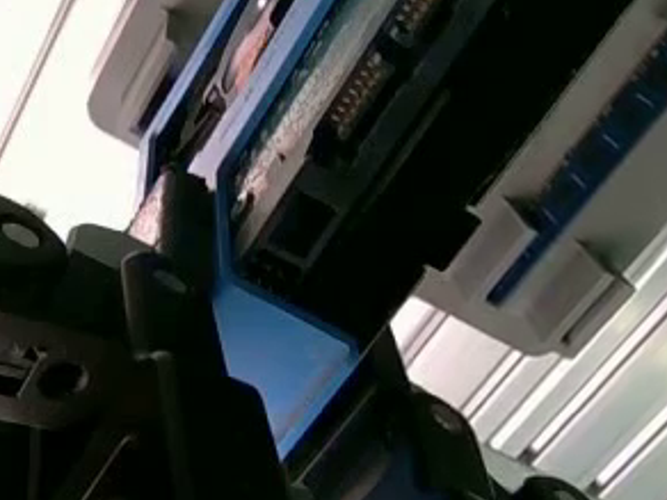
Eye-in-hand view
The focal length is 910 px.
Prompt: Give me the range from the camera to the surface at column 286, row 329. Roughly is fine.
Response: about 5 in

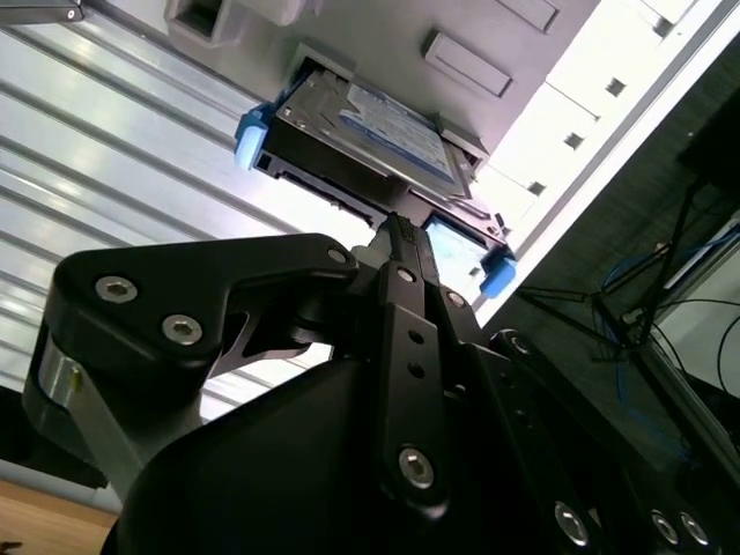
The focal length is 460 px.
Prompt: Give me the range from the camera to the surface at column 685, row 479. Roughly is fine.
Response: about 68 in

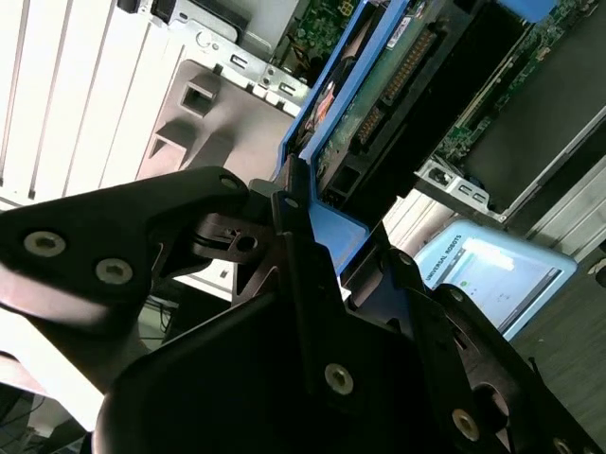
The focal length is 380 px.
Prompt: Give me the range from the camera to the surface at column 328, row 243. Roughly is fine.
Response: about 5 in

